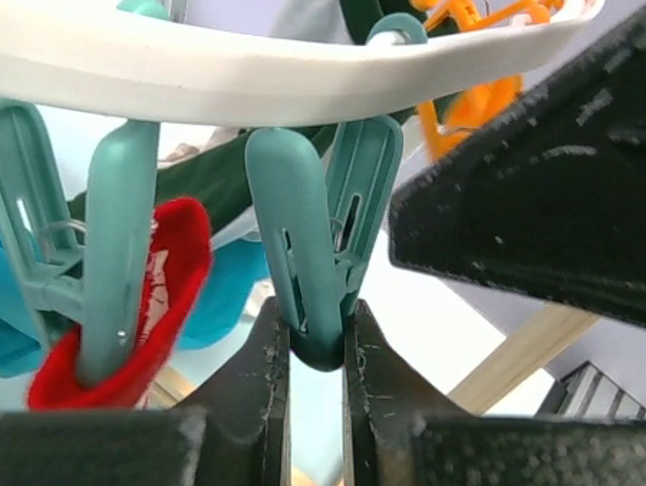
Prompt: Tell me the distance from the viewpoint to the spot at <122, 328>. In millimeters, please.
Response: 117 mm

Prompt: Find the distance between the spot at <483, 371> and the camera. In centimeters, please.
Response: 25.6 cm

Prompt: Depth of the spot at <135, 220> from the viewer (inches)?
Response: 4.1 in

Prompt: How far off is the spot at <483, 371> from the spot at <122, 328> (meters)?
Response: 0.184 m

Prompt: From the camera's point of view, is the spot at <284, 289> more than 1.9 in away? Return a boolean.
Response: true

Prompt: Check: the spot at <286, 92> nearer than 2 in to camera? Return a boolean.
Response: false

